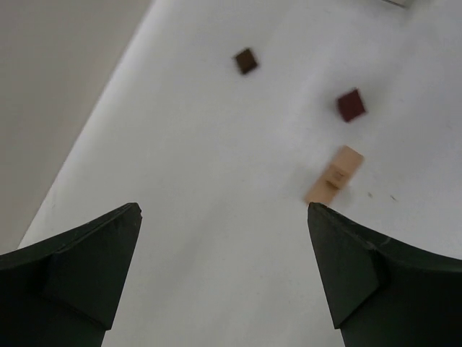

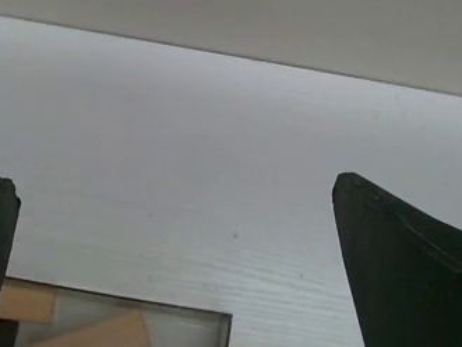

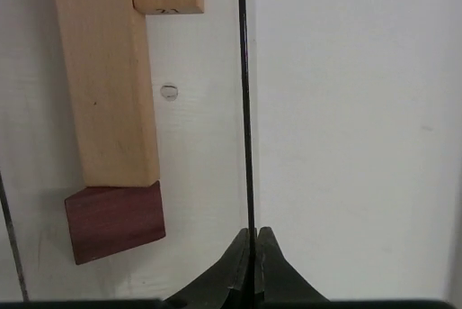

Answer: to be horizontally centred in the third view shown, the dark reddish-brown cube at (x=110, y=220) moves right.
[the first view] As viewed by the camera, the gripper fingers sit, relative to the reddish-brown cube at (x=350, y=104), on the left.
